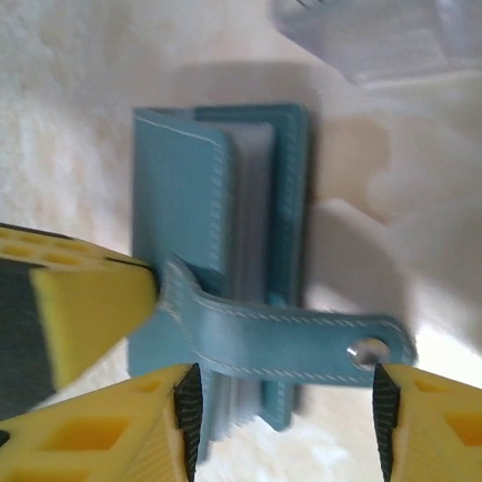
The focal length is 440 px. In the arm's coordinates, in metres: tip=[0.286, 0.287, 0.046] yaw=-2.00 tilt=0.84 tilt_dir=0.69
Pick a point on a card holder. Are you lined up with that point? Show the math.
Card holder: at (277, 343)
Going straight down, the gripper lands at: (335, 361)
Error right in the image ~ -0.012 m
Error up in the image ~ 0.003 m
Image right, in the arm's axes = (cos(yaw), sin(yaw)) = (cos(-2.00), sin(-2.00)) = (-0.416, -0.909)
Image up, in the arm's axes = (-sin(yaw), cos(yaw)) = (0.909, -0.416)
Move = error right * image right + error up * image up = -0.012 * (-0.416, -0.909) + 0.003 * (0.909, -0.416) = (0.008, 0.010) m
Goal = tip + move = (0.286, 0.287) + (0.008, 0.010) = (0.294, 0.297) m
Length of the move = sqrt(0.008**2 + 0.010**2) = 0.013 m
Lined up (within 0.02 m)? 0.013 < 0.02, so yes
